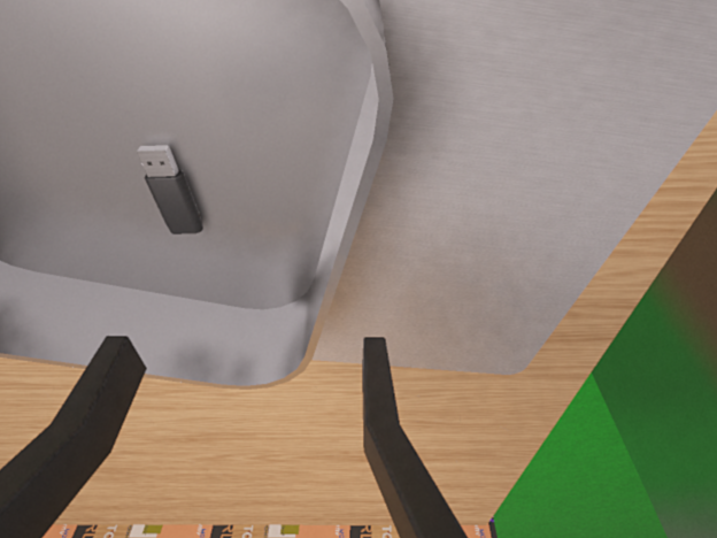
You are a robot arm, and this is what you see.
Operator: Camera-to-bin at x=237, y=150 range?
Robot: 6.7 inches.
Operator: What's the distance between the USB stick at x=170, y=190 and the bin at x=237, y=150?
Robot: 1.4 inches.
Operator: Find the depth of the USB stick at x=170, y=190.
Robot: 6.9 inches.
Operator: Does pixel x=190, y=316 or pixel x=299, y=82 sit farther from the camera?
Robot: Pixel x=190, y=316.
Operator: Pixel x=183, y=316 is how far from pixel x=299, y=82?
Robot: 5.6 inches.
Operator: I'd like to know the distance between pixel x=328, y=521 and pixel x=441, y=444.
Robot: 10.8 inches.
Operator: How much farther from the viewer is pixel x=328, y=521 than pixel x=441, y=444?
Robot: 6.7 inches.
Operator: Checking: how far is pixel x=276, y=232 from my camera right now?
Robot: 7.9 inches.
